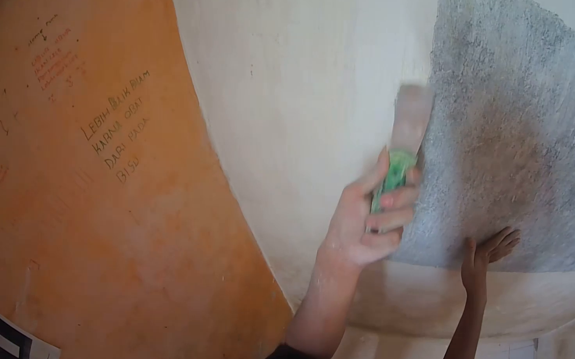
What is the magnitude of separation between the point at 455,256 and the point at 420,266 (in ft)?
0.312

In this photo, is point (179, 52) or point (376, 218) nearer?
point (376, 218)

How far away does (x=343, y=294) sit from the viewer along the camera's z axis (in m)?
0.273

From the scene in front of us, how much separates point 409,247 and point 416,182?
0.928 ft

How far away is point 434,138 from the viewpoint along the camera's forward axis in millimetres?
262

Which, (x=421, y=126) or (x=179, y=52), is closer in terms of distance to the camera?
(x=421, y=126)

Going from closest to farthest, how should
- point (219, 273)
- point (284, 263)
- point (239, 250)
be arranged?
point (219, 273)
point (239, 250)
point (284, 263)

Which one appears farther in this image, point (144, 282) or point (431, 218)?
point (431, 218)

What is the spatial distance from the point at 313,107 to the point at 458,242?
38.5 centimetres

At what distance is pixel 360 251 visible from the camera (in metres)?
0.242

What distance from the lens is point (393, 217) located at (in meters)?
0.221

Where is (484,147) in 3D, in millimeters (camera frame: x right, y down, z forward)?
(255, -42, 234)

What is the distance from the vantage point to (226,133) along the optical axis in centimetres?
39.8

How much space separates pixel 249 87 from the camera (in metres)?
0.315

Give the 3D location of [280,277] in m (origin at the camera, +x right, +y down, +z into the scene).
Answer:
(-0.031, 0.355, 0.824)

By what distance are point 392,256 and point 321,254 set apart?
30.5 centimetres

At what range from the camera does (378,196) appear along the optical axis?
240 mm

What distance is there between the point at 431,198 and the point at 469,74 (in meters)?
0.207

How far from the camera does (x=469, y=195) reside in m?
0.294

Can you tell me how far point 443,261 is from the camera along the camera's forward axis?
0.439 m

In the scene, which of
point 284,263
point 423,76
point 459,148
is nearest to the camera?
point 423,76

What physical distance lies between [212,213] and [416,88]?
0.408 meters

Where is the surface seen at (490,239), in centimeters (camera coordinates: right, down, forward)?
(38.2, 11.9, 32.6)
